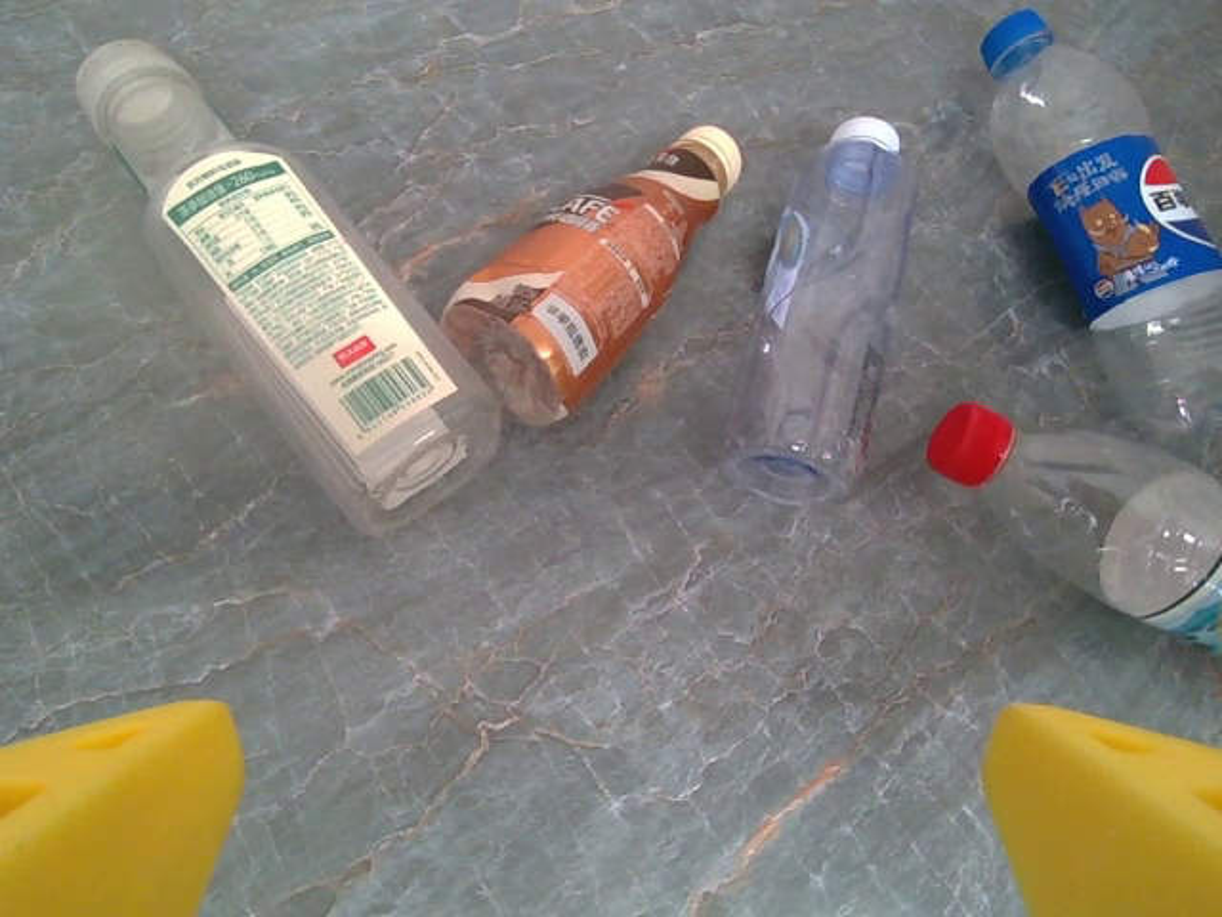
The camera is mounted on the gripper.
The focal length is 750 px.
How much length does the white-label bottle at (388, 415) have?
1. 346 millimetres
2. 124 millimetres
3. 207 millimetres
3.
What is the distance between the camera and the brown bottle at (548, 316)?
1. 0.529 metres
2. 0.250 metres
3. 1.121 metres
2.
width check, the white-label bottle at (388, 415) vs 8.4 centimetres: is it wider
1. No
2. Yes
1.
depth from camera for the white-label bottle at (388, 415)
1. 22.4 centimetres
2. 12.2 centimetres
1.
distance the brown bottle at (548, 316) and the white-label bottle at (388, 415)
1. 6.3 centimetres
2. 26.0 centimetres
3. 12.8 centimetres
1.
